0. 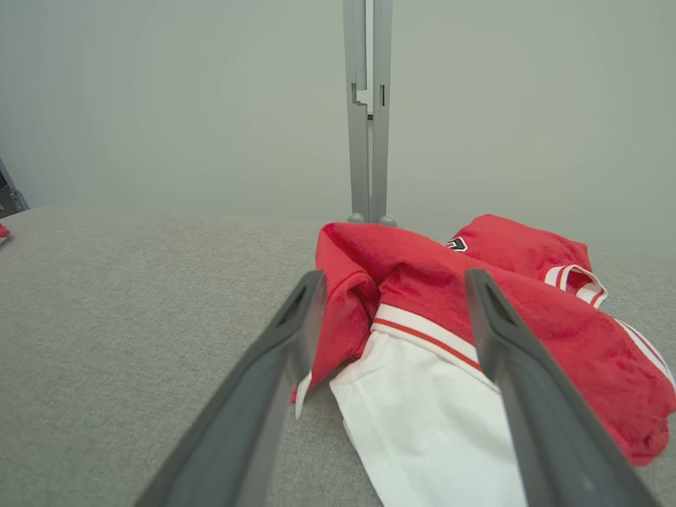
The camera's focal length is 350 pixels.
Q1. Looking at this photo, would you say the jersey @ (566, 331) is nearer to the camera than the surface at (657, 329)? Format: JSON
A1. {"estimate": true}

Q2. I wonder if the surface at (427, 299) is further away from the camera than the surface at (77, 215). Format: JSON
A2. {"estimate": false}

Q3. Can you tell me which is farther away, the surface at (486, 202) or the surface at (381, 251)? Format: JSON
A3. {"estimate": "surface at (486, 202)"}

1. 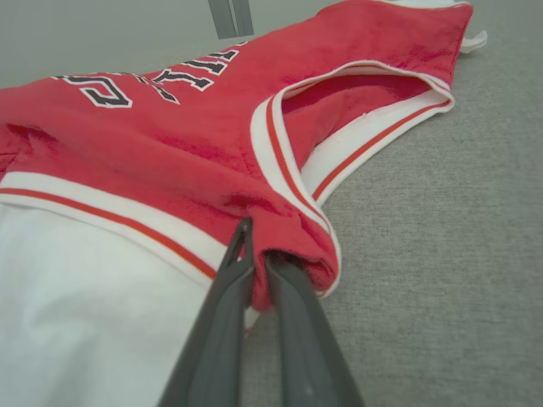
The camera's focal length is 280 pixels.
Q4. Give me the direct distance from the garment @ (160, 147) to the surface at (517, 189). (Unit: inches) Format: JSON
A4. {"estimate_in": 6.5}

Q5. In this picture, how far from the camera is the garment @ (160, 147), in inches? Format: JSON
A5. {"estimate_in": 4.7}

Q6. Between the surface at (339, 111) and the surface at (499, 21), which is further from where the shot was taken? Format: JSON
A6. {"estimate": "surface at (499, 21)"}

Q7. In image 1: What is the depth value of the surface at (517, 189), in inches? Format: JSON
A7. {"estimate_in": 5.3}

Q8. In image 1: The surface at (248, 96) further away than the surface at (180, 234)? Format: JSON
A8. {"estimate": true}

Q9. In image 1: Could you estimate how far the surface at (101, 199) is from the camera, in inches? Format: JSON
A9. {"estimate_in": 4.6}

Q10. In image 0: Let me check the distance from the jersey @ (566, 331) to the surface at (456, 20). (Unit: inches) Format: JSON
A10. {"estimate_in": 21.4}

